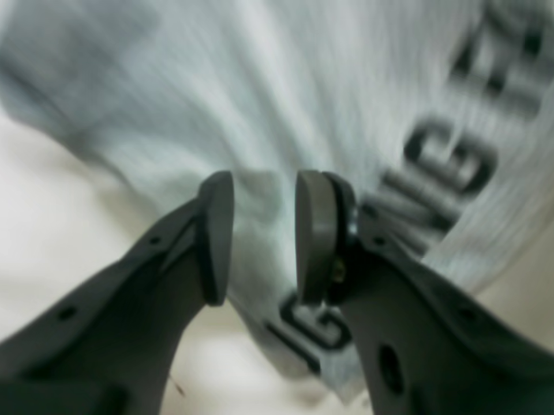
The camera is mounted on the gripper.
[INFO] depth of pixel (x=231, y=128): 17.4cm.
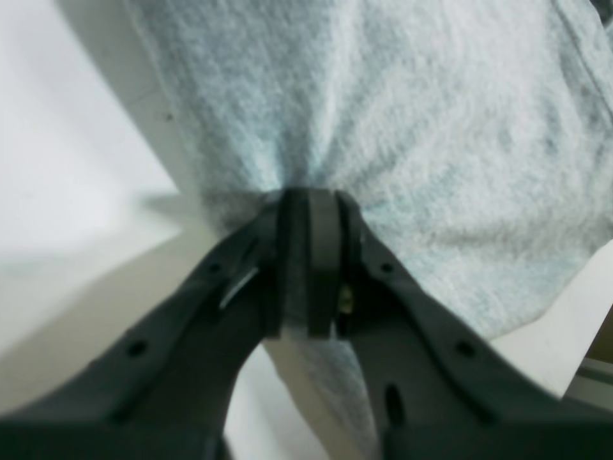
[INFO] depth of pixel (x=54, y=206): 9.6cm.
